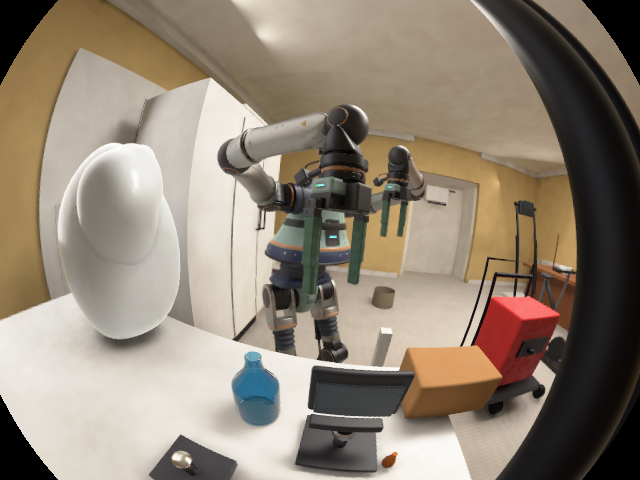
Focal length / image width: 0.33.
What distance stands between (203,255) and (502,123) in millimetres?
3956

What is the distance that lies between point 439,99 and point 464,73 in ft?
2.30

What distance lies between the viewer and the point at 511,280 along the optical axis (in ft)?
11.94

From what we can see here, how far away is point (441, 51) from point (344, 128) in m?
2.17

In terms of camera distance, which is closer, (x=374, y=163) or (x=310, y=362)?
(x=310, y=362)

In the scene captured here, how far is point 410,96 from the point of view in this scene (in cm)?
222.4

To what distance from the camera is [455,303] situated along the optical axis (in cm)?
278.2

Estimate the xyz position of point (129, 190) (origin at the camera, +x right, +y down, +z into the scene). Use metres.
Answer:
(-0.401, -0.104, 0.315)

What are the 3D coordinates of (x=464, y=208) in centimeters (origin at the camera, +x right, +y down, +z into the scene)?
(330.1, -72.0, 408.6)

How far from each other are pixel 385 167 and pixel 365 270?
2.02 meters

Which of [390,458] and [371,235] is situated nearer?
[390,458]

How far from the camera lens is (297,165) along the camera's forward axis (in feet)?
13.15

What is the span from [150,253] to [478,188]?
5.05 meters

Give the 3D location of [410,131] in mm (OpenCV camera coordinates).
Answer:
(1702, -2041, 3424)

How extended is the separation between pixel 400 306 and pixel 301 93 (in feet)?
10.86

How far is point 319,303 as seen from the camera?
102.1cm

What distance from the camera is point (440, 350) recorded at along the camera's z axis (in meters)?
0.45

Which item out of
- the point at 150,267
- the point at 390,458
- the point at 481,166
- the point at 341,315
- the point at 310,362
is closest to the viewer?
the point at 390,458

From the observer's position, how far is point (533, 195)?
327.6 cm

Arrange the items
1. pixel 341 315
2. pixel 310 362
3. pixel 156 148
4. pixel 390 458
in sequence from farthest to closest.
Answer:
pixel 341 315, pixel 156 148, pixel 310 362, pixel 390 458

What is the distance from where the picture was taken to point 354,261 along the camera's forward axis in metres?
0.33

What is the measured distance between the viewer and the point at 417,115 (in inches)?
107.17

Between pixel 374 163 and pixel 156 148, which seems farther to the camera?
pixel 374 163
